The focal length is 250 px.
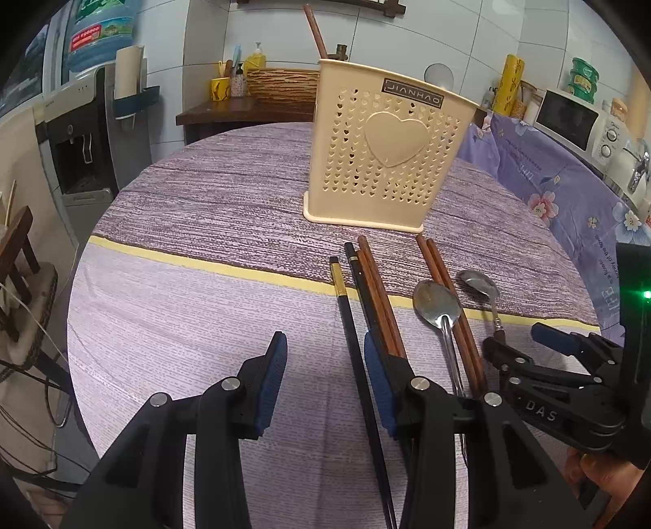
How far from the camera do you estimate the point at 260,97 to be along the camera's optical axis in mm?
668

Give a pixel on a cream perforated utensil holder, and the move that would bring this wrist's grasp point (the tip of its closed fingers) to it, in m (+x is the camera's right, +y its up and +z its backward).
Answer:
[387,150], offset (0.052, 0.138, -0.058)

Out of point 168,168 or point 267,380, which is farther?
point 168,168

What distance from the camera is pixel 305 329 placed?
16.1 cm

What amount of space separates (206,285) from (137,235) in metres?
0.112

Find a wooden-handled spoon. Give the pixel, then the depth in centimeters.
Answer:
[480, 282], 20.8 centimeters

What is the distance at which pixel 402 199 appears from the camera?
0.230m

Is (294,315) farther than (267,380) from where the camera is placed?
Yes

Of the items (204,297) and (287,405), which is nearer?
(287,405)

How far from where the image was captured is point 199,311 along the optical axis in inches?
6.15

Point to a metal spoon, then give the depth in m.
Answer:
(435, 301), 0.181 m

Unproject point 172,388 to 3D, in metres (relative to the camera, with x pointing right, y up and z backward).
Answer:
(-0.091, -0.069, -0.116)

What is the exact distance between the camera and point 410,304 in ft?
0.621

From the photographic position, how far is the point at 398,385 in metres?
0.074

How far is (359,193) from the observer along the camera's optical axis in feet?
0.738

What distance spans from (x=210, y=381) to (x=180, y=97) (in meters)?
0.927

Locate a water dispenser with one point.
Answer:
[81, 134]

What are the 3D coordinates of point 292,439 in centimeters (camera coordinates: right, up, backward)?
(-1.8, -8.9, -11.2)

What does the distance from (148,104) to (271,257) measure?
0.780 metres

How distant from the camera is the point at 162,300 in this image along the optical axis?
0.155m

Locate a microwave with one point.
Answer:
(570,118)

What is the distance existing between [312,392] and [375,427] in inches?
1.66

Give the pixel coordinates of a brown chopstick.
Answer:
[315, 29]
